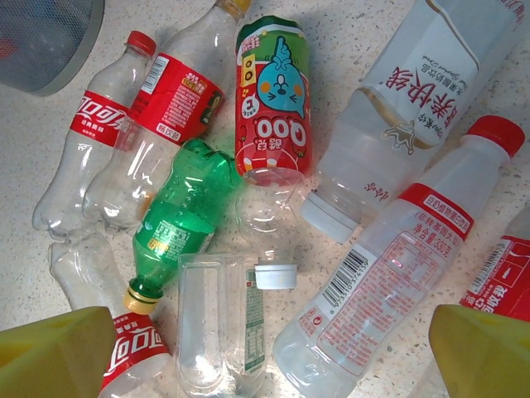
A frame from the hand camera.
How far off is the white bottle near column 325, row 350 from the green bottle near column 185, row 213?
Answer: 14.7 centimetres
Any idea how wide the green bottle near column 185, row 213 is?
Answer: 5.8 centimetres
Can you tell how far the white bottle near column 325, row 350 is from the camera?
Answer: 18.5 centimetres
Tell me the distance from the viewpoint to the green bottle near column 185, row 213.
Answer: 26.3 centimetres
What length does the green bottle near column 185, row 213 have?
Answer: 15.9 centimetres
